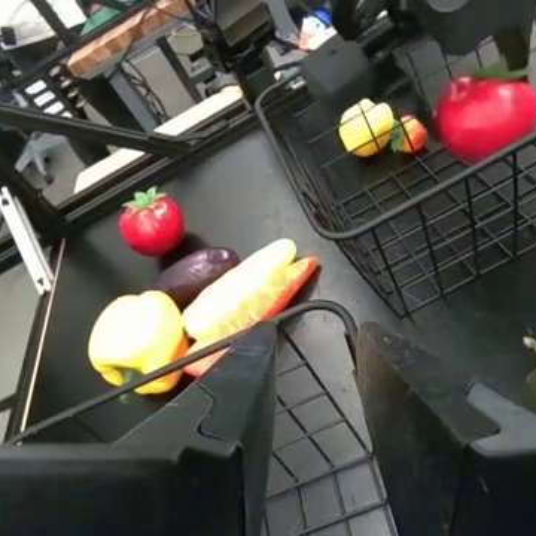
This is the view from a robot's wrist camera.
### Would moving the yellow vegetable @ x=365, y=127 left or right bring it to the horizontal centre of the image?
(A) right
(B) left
B

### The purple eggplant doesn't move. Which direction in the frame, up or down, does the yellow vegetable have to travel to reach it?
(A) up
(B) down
B

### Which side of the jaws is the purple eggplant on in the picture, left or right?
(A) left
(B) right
A

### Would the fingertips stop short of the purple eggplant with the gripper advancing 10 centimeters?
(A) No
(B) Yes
B

